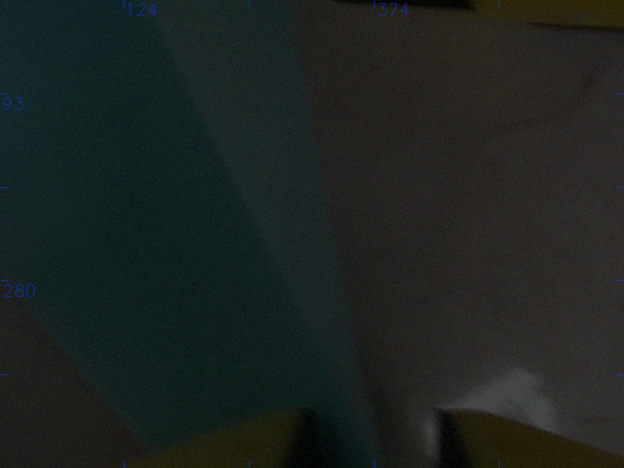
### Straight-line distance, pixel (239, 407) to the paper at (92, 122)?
About 4.2 cm, straight-line.

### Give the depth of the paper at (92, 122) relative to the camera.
Around 8.1 cm.

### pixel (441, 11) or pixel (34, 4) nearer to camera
pixel (34, 4)

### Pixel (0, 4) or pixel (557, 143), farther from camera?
Pixel (557, 143), I'd say.

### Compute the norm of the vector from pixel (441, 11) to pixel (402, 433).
Around 6.5 cm, point to point.

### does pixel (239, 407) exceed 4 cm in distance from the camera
yes

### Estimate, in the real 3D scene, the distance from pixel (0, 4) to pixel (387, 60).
Around 5.1 cm.

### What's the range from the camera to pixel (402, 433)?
I'd say 10.2 cm.

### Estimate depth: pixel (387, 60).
It's 9.8 cm away.

